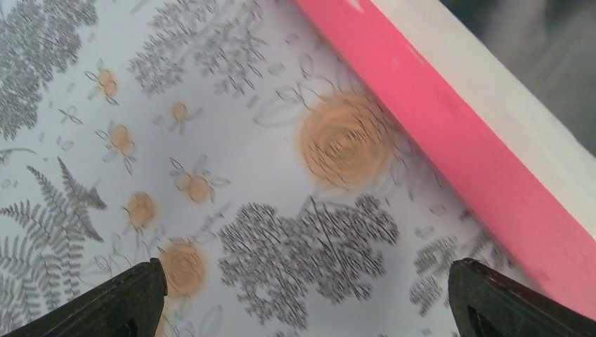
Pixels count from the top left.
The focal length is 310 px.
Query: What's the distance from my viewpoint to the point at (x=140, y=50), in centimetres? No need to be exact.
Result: Approx. 17 cm.
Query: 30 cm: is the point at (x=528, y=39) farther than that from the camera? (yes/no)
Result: No.
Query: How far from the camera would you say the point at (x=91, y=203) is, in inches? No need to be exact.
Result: Approx. 7 in.
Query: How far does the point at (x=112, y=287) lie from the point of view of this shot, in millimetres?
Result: Approx. 73 mm.
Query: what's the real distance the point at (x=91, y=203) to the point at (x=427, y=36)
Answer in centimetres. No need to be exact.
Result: Approx. 20 cm.
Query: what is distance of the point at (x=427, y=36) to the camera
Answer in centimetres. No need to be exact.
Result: Approx. 12 cm.
